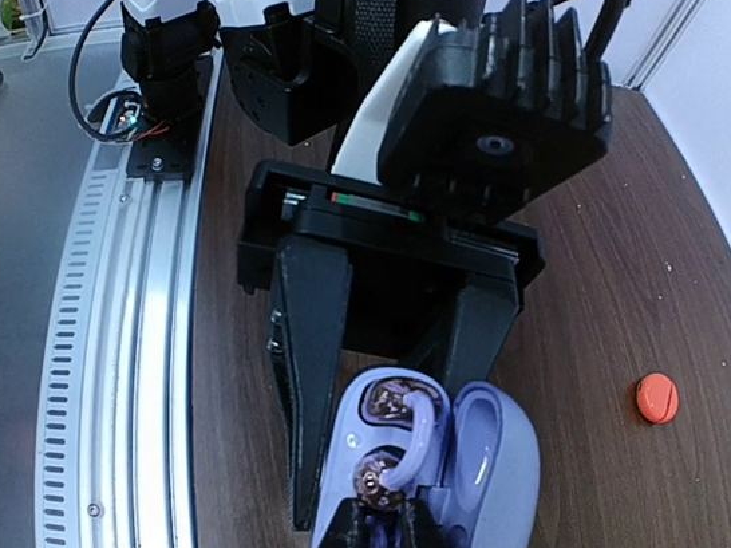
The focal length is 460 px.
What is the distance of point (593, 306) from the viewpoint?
1.378 feet

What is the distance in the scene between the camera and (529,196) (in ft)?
0.305

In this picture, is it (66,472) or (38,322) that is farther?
(38,322)

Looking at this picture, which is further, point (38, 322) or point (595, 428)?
point (595, 428)

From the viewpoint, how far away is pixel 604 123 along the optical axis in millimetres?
64

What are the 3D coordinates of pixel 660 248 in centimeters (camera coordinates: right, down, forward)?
(36.7, -3.2, 48.4)

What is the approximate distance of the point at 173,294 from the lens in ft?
1.172

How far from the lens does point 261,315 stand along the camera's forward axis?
0.362m

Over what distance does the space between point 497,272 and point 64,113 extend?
0.524 m

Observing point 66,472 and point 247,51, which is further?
point 66,472

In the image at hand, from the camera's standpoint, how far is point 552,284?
0.424 meters

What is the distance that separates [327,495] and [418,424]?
1.05 inches

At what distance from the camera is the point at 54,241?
1.162 ft

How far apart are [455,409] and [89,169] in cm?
44.7

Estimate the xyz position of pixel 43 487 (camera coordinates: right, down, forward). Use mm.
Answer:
(-244, 160, 257)

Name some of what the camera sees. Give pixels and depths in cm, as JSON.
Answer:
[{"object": "wireless bluetooth earbuds", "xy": [404, 442], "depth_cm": 9.8}, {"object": "metal rail", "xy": [115, 401], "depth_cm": 30.3}]

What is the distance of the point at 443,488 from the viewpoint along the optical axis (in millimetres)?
94

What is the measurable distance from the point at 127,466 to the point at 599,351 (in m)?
0.422
